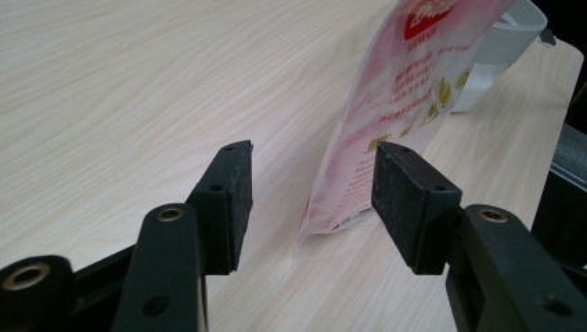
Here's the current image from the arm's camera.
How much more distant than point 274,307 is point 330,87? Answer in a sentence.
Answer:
Point 330,87 is more remote from the camera than point 274,307 by 12.9 cm.
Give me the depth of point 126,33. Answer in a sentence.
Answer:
From the look of it, point 126,33 is 32.9 cm from the camera.
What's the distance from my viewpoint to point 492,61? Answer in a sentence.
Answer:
Point 492,61 sits 26.6 cm from the camera.
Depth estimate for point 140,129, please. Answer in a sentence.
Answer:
The camera sees point 140,129 at a depth of 26.0 cm.
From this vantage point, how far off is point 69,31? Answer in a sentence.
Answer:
Relative to the camera, point 69,31 sits at a depth of 31.9 cm.
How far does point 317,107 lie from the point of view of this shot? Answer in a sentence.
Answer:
The distance between the lens and point 317,107 is 30.6 cm.
